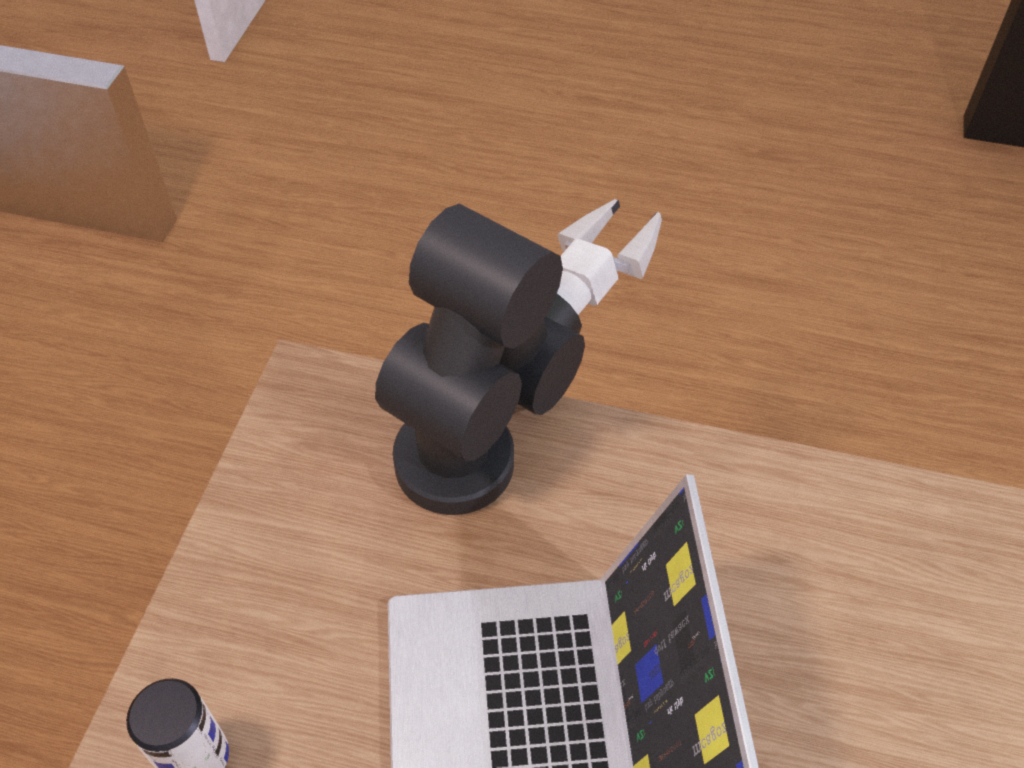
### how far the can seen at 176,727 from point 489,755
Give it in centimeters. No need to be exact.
29

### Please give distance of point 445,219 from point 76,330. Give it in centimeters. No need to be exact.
137

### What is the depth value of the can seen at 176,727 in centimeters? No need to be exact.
95

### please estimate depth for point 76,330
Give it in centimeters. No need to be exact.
217

